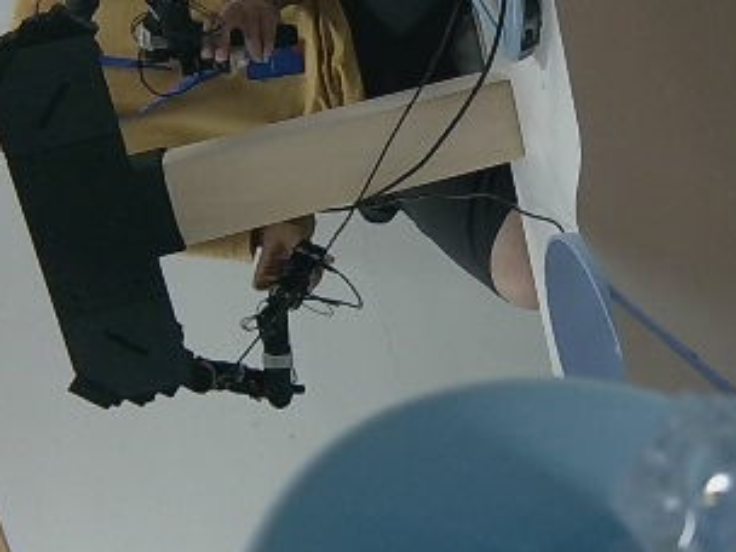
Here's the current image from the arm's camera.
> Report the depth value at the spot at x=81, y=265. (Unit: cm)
The spot at x=81, y=265 sits about 123.1 cm away.
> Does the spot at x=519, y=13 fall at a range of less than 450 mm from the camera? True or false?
False.
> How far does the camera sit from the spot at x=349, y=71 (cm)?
Depth: 158.2 cm.
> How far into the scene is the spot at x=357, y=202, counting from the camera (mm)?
It's roughly 1259 mm from the lens.
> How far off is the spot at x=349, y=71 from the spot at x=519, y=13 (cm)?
About 58.5 cm apart.
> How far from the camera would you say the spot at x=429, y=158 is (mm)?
1248 mm, roughly.
